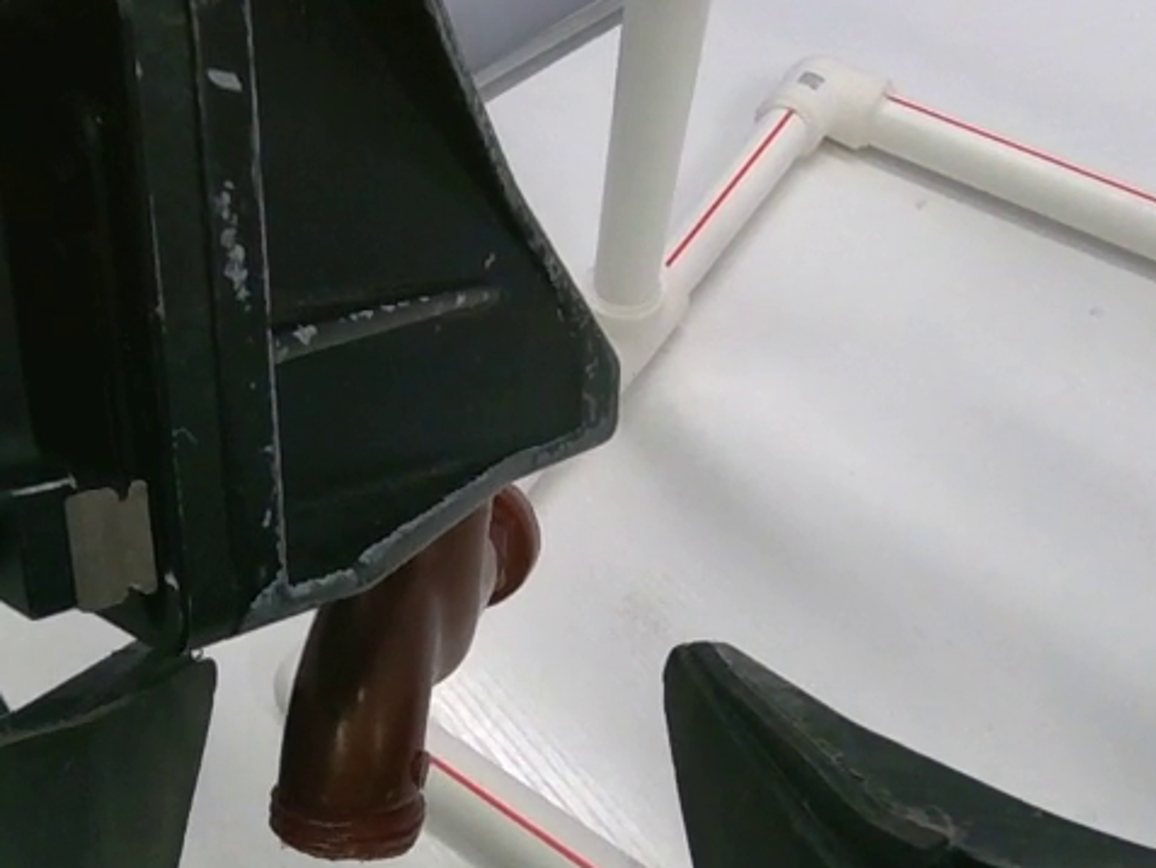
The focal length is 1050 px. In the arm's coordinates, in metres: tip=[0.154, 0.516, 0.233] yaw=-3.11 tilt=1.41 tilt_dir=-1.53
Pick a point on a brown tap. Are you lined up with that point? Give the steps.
Brown tap: pixel (393, 638)
Where the gripper would land if it went straight down: (435, 654)
Offset right in the image: about -0.004 m
Offset up in the image: about -0.005 m
Image right, in the arm's axes = (cos(yaw), sin(yaw)) = (cos(-3.11), sin(-3.11)) = (-1.000, -0.032)
Image up, in the arm's axes = (-sin(yaw), cos(yaw)) = (0.032, -1.000)
Move = offset right * image right + offset up * image up = -0.004 * (-1.000, -0.032) + (-0.005) * (0.032, -1.000) = (0.004, 0.005) m
New position = tip + move = (0.154, 0.516) + (0.004, 0.005) = (0.158, 0.521) m
Length of the move = sqrt(0.004^2 + 0.005^2) = 0.006 m
Lined up (within 0.02 m)? 0.006 < 0.02, so yes
